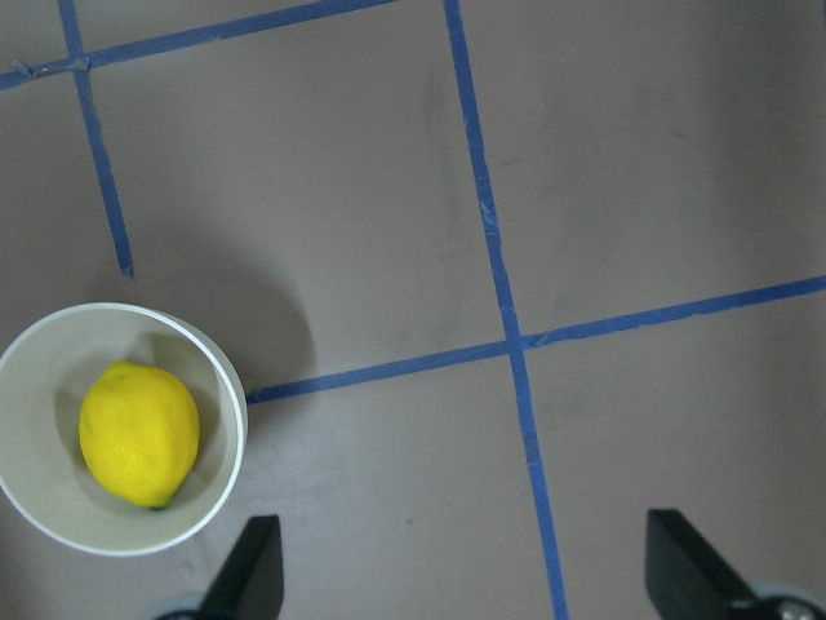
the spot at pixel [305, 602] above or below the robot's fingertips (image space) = Below.
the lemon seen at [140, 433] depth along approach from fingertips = 193 mm.
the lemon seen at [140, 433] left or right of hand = Left.
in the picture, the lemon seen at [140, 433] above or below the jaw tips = Above.
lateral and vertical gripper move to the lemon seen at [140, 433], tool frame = Left: 177 mm and down: 37 mm.
